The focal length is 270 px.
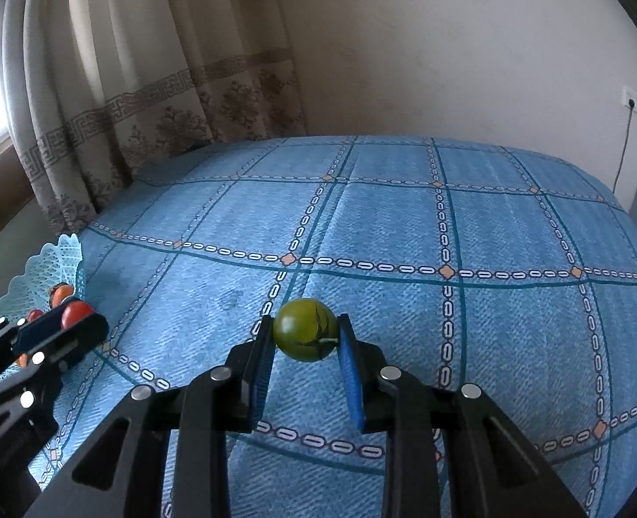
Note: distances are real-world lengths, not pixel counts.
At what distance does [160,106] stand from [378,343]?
0.61 metres

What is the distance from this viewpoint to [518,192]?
9.30 inches

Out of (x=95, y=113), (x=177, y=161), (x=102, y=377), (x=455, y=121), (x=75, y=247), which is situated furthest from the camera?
(x=455, y=121)

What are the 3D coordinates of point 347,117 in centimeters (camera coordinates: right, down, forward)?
(11.7, -55.1, 95.4)

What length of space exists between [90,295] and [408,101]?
105.4 cm

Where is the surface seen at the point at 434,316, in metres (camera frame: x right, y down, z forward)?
(0.077, 0.038, 0.164)

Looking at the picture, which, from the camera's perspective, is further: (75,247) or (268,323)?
(75,247)

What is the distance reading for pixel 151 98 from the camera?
1.378ft

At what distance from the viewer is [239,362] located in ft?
0.26

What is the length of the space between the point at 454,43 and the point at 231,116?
79.9 cm

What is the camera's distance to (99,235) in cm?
28.8

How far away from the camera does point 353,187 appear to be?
28.1 centimetres

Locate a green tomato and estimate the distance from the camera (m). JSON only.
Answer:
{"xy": [305, 329], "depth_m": 0.100}

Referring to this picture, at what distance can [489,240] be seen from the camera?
0.651 feet

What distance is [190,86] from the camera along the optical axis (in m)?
0.46

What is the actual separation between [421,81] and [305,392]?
1.02 m

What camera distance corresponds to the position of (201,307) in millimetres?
195

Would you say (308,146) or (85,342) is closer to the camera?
(85,342)
